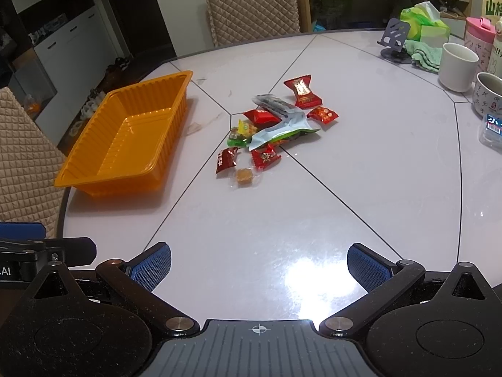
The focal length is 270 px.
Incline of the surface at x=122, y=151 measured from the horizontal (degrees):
1
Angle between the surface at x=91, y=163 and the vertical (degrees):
16
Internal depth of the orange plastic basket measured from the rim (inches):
2.6
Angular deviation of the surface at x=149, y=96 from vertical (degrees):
15
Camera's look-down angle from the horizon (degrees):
51
